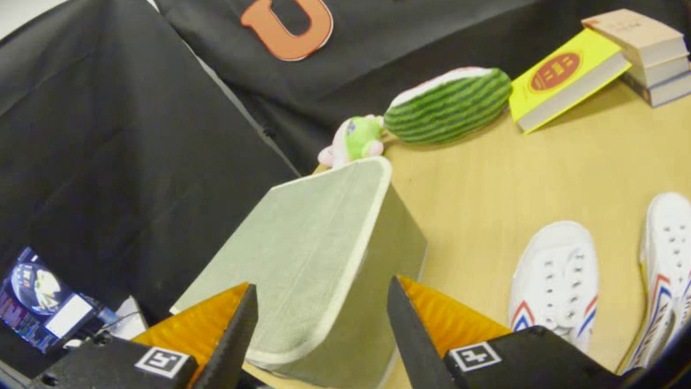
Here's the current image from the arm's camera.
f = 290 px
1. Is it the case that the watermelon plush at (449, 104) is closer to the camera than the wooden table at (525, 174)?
no
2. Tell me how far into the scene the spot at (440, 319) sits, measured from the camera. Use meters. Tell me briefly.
The camera depth at the spot at (440, 319) is 0.103 metres.
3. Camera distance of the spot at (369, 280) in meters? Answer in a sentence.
The spot at (369, 280) appears at a camera distance of 0.264 metres.
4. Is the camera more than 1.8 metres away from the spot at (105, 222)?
no
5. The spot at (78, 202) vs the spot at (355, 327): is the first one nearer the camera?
no
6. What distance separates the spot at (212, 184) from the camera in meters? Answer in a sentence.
In this image, the depth of the spot at (212, 184) is roughly 0.972 metres.
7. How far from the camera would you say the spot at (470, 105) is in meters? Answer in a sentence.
The distance from the camera to the spot at (470, 105) is 0.504 metres.
